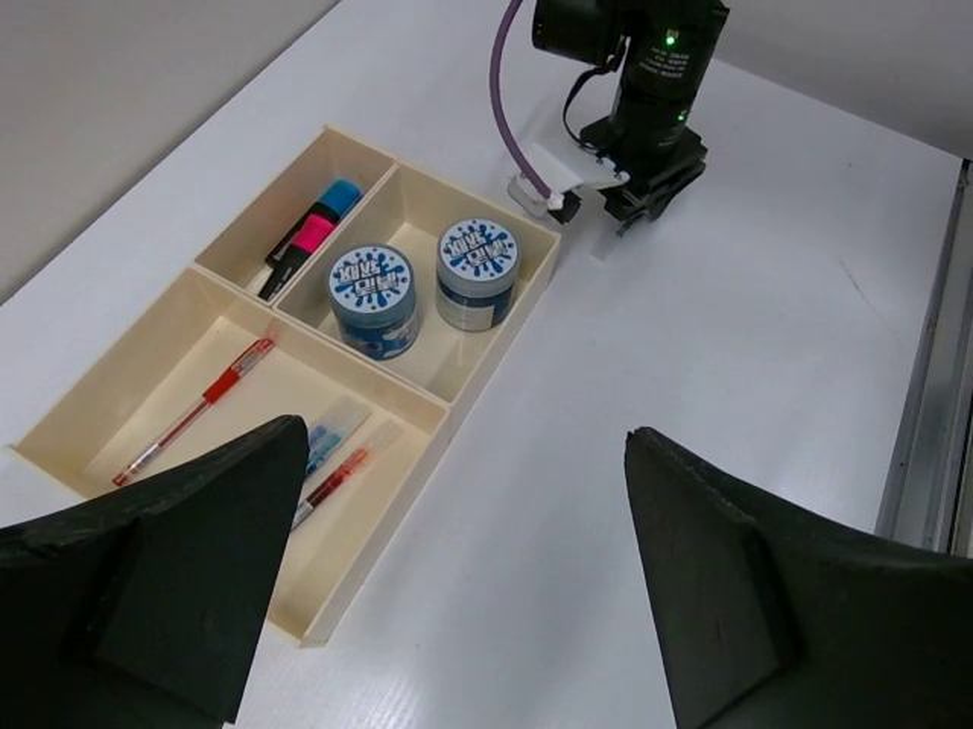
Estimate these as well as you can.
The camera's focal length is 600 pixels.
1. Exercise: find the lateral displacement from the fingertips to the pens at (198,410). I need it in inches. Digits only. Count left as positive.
+8.5
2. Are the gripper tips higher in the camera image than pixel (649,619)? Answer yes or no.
Yes.
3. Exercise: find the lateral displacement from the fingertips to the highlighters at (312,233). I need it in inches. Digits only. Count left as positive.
+5.6
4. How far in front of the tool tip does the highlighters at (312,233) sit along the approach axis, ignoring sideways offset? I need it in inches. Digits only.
12.7
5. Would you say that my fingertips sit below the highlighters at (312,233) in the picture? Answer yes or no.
Yes.
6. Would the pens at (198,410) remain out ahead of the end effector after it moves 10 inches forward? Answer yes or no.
No.
